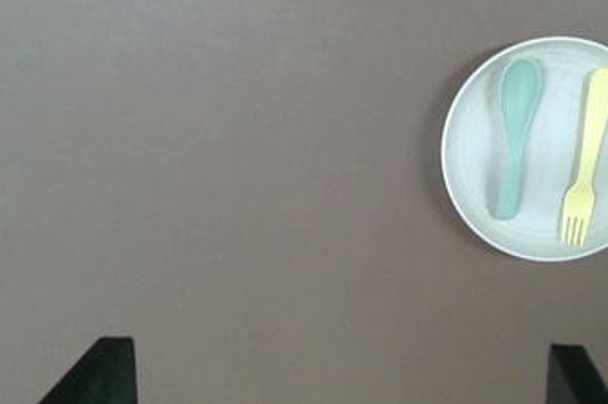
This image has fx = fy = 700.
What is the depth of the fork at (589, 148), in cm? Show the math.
True span ≈ 16.2 cm
Endpoints: (570, 244), (606, 68)
Span in the image = √((606 − 570)² + (244 − 68)²) = 180 px
Depth = focal length × true span / span in the image = 700 × 16.2 / 180 = 63.0 cm
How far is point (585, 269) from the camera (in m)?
0.648
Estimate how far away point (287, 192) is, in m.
0.635
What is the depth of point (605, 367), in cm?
66.1
